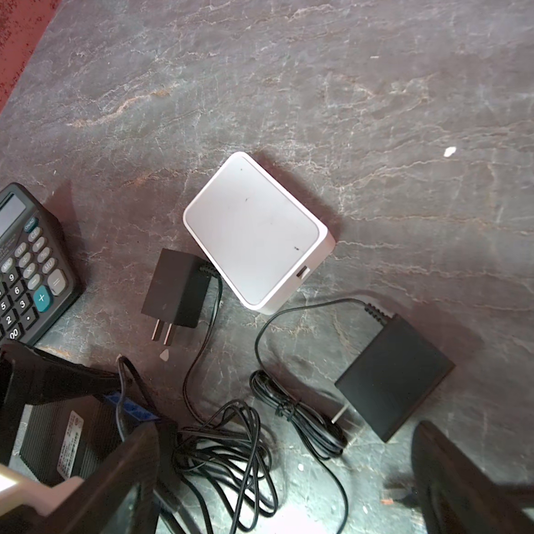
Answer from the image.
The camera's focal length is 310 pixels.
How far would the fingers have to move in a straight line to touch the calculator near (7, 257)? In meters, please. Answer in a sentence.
Distance is 0.367 m.
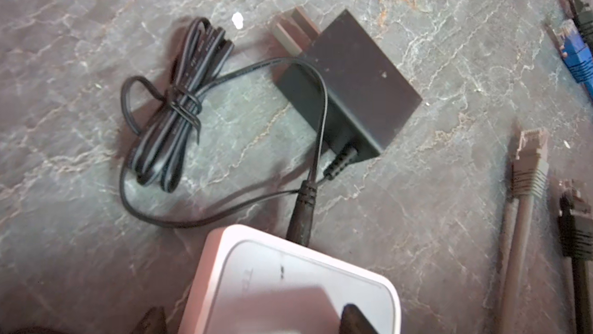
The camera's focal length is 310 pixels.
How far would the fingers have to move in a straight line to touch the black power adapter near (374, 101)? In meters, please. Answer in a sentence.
Distance is 0.089 m.
